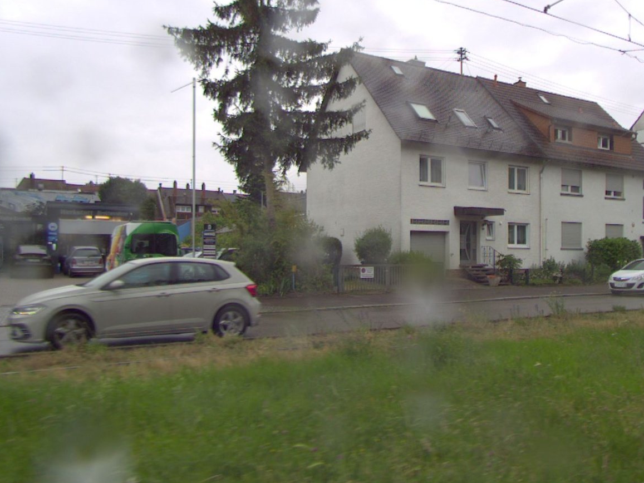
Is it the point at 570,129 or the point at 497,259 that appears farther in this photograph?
the point at 570,129

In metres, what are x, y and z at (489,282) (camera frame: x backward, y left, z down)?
(-23.89, -7.38, 1.72)

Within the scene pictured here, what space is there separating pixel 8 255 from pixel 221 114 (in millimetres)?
19184

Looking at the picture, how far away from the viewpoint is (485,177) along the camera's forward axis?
90.1 ft

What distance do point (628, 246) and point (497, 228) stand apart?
7.70m

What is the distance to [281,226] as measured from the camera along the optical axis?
70.7 feet

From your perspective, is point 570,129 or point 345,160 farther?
point 570,129

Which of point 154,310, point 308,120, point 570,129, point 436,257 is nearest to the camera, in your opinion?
point 154,310

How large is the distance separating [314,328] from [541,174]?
2392 centimetres

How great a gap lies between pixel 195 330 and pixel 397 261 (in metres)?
13.8

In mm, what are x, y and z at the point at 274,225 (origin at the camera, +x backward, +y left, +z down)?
(-21948, 1874, -636)

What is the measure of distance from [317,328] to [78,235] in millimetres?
28092

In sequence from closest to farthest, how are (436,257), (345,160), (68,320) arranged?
(68,320), (436,257), (345,160)

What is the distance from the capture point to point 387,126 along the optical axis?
25617mm

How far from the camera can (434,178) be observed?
26.1m

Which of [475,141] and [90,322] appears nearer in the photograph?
[90,322]

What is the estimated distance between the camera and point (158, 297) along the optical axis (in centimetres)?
910

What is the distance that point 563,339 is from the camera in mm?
7232

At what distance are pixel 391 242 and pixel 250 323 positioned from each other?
16.2 m

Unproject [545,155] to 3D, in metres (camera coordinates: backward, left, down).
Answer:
(-29.14, -12.05, -4.45)

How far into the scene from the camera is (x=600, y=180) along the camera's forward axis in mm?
31749

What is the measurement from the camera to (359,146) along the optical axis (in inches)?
1096

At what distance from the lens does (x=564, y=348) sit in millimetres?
6278
